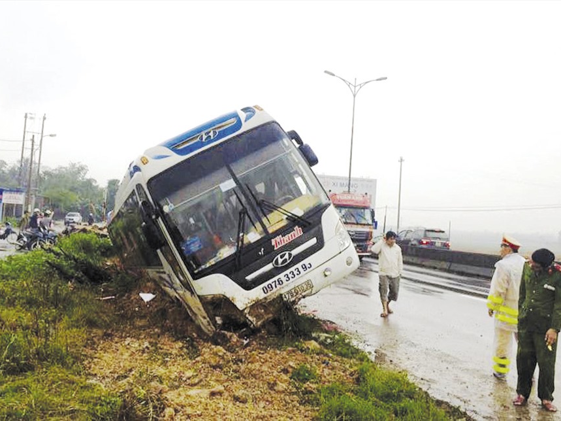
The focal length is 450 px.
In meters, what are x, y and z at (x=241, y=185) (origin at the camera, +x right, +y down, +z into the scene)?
(-0.53, -0.34, 5.99)

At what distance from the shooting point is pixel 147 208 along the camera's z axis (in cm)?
581

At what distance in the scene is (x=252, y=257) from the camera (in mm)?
5699

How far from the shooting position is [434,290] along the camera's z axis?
13.5 meters

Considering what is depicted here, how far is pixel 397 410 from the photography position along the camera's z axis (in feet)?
12.7

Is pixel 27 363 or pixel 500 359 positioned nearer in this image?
pixel 27 363

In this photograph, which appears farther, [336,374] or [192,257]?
[192,257]

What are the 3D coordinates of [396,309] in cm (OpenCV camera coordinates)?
(249, 214, 976)

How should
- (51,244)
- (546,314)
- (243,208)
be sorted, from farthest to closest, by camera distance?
1. (51,244)
2. (243,208)
3. (546,314)

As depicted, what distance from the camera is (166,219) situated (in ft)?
18.9

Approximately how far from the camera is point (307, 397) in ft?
13.0

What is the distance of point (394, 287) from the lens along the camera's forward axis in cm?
897

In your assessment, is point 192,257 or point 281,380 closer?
point 281,380

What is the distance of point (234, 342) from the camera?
5251 millimetres

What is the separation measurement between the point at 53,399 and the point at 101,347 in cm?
164

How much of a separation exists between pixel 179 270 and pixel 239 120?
228 cm

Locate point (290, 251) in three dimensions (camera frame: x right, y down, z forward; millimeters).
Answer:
(126, 536, 5894)

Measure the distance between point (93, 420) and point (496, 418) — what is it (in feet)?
12.0

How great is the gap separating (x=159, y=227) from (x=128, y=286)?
3341mm

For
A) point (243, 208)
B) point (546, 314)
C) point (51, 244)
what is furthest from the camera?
point (51, 244)

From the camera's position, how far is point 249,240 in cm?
578

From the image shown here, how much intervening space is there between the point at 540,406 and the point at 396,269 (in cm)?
429

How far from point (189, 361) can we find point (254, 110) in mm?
3663
